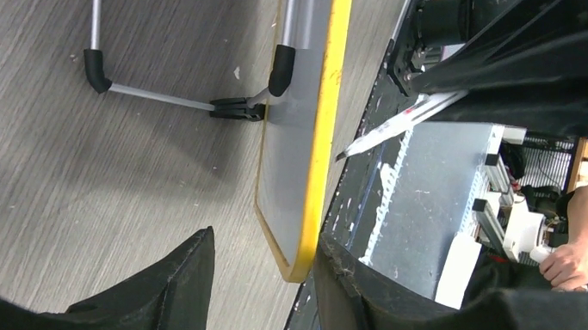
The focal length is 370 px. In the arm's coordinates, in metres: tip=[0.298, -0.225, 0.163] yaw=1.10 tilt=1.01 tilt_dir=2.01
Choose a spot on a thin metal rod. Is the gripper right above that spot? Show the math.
Thin metal rod: pixel (120, 88)
Where the gripper would land: (261, 238)
Offset right in the image: about 0.006 m (measured in the arm's xy plane; from this camera angle, the point appears left of the landing spot)
Offset up in the image: about 0.072 m
Image right, in the arm's axes = (cos(yaw), sin(yaw)) = (cos(1.10), sin(1.10)) = (0.454, 0.891)
Image up, in the arm's axes = (-sin(yaw), cos(yaw)) = (-0.891, 0.454)
Move = offset right * image right + offset up * image up = 0.006 * (0.454, 0.891) + 0.072 * (-0.891, 0.454) = (-0.061, 0.038) m
New position = tip + move = (0.298, -0.225) + (-0.061, 0.038) = (0.237, -0.187) m
Length of the move = sqrt((-0.061)^2 + 0.038^2) = 0.072 m
Lined up (within 0.02 m)? 0.072 >= 0.02, so no
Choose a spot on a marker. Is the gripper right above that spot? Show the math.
Marker: pixel (431, 103)
Where the gripper would land: (261, 238)
Offset right in the image: about 0.109 m
Offset up in the image: about 0.059 m
Image right, in the arm's axes = (cos(yaw), sin(yaw)) = (cos(1.10), sin(1.10)) = (0.454, 0.891)
Image up, in the arm's axes = (-sin(yaw), cos(yaw)) = (-0.891, 0.454)
Move = offset right * image right + offset up * image up = 0.109 * (0.454, 0.891) + 0.059 * (-0.891, 0.454) = (-0.003, 0.124) m
New position = tip + move = (0.298, -0.225) + (-0.003, 0.124) = (0.295, -0.101) m
Length of the move = sqrt((-0.003)^2 + 0.124^2) = 0.124 m
Lined up (within 0.02 m)? 0.124 >= 0.02, so no
